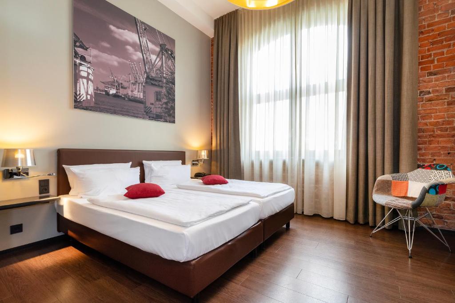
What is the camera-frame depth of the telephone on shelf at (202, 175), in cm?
448.8
